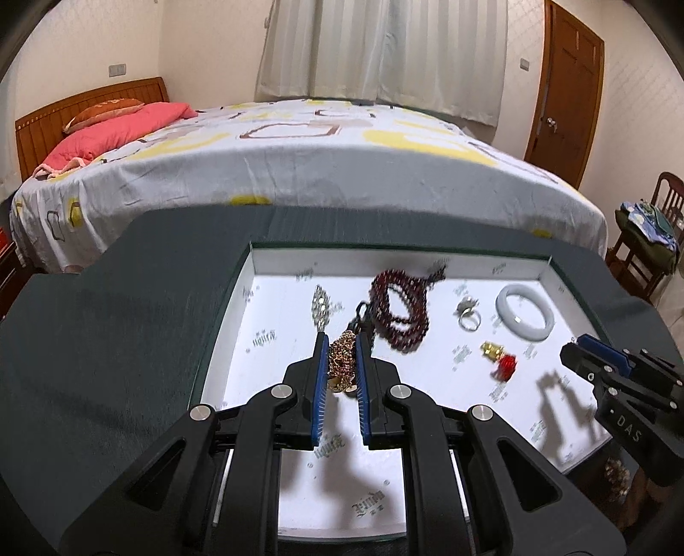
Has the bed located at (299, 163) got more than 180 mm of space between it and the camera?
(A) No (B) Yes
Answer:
B
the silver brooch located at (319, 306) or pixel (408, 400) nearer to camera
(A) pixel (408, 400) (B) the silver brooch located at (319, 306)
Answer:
A
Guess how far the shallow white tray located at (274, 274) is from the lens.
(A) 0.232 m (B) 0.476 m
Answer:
A
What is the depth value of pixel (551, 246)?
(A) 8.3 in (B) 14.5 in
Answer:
B
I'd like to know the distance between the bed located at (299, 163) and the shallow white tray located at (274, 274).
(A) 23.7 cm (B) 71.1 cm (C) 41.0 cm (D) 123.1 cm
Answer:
A
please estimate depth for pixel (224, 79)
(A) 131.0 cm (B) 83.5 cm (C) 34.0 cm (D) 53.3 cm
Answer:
A
